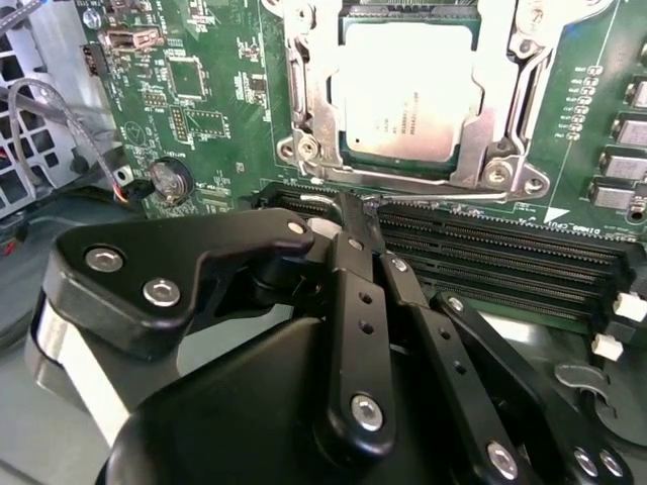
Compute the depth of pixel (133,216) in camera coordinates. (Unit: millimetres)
About 243 millimetres.
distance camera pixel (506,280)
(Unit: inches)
About 6.3 inches.
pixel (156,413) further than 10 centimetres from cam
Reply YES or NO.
NO.
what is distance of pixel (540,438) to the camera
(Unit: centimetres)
About 8.3 centimetres.
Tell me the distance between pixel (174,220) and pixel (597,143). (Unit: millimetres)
About 125 millimetres.
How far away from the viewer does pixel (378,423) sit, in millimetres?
About 62 millimetres.
